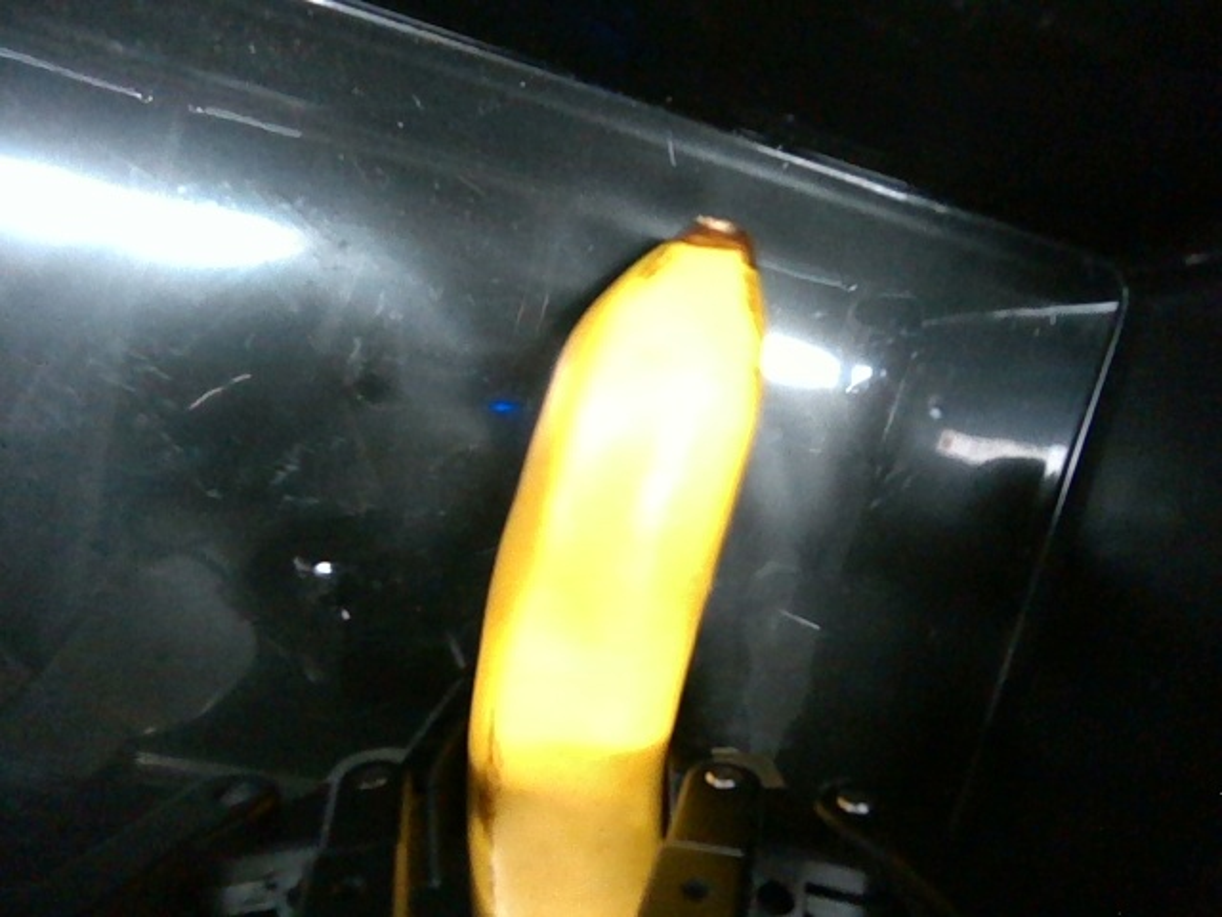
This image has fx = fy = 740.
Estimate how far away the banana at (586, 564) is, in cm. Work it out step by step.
True size ≈ 3.5 cm
Edges: (501, 545), (706, 592)
Size in pixels = √((706 − 501)² + (592 − 545)²) = 210 px
Distance from the camera = focal length × true size ÷ size in pixels = 740 × 3.5 ÷ 210 = 12.3 cm
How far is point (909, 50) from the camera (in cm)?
11.3
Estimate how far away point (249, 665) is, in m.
0.153
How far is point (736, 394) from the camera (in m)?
0.119
